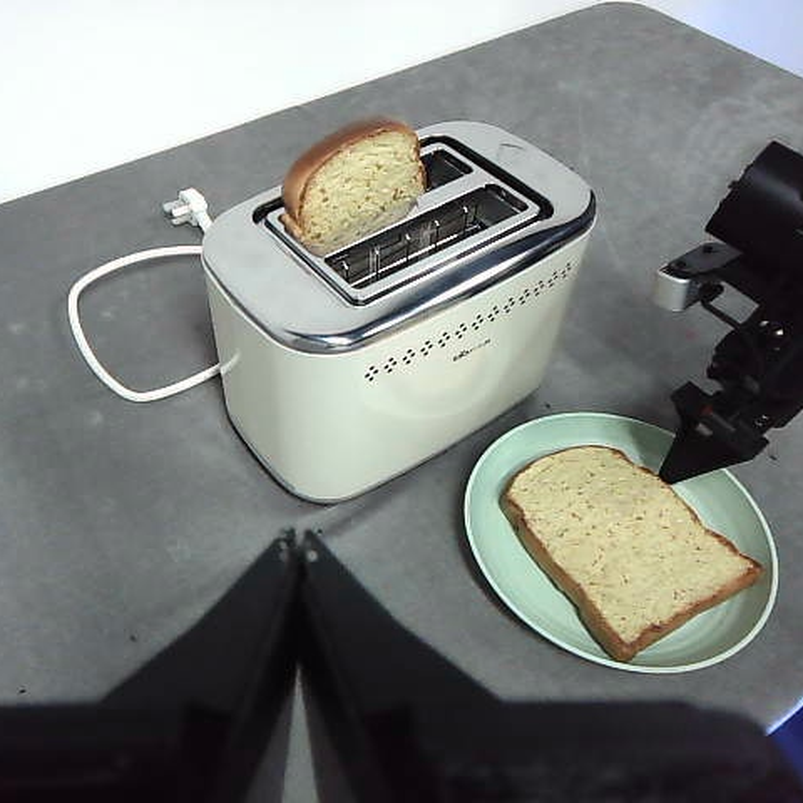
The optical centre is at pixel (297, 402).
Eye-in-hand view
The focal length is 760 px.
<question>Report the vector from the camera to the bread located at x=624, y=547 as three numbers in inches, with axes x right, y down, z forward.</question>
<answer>(8.5, 3.8, 19.7)</answer>
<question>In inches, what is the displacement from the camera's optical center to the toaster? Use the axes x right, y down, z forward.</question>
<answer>(1.6, -1.1, 16.9)</answer>
